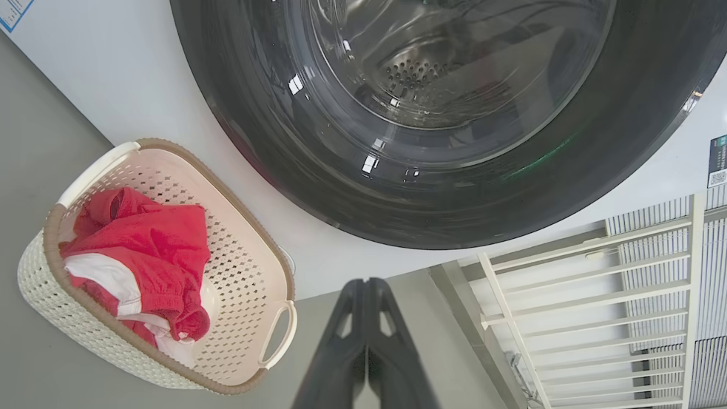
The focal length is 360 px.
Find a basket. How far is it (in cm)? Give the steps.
Pixel: (149, 165)
Opposite edges: (106, 360), (234, 196)
Size in pixels = √((234 − 106)² + (360 − 196)²) = 208 px
Actual size ≈ 23.7 cm
Distance from the camera = focal length × actual size / size in pixels = 360 × 23.7 / 208 = 41.0 cm
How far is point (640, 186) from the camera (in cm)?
40.3
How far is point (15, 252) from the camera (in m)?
0.368
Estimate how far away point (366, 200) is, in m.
0.432
